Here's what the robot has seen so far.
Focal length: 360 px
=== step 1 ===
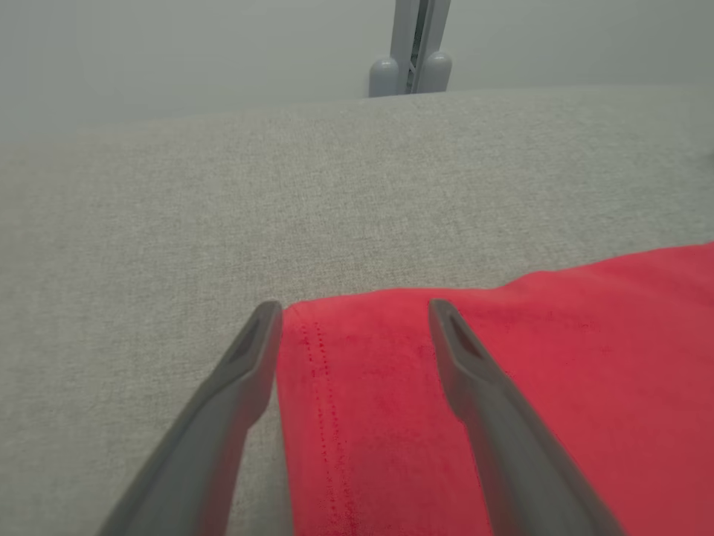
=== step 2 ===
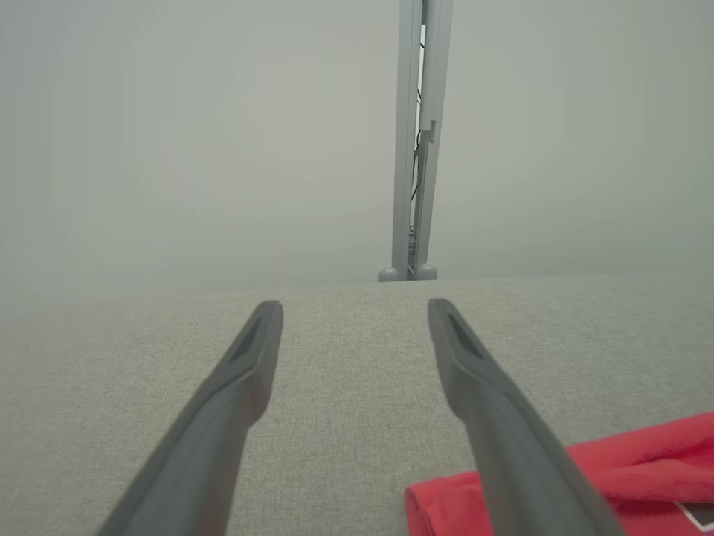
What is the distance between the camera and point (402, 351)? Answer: approx. 29.0 centimeters
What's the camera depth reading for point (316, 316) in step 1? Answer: approx. 14.4 centimeters
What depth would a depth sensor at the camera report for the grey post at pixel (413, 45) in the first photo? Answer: approx. 50.6 centimeters
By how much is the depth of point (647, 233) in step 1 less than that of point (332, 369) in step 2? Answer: 9.2 centimeters
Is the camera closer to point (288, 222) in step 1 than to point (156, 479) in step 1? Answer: nope
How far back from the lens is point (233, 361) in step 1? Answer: approx. 8.1 centimeters
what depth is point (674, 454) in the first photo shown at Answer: approx. 12.0 centimeters
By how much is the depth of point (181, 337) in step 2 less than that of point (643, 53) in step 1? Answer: 21.6 centimeters
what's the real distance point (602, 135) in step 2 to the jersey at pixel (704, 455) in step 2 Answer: approx. 57.0 centimeters
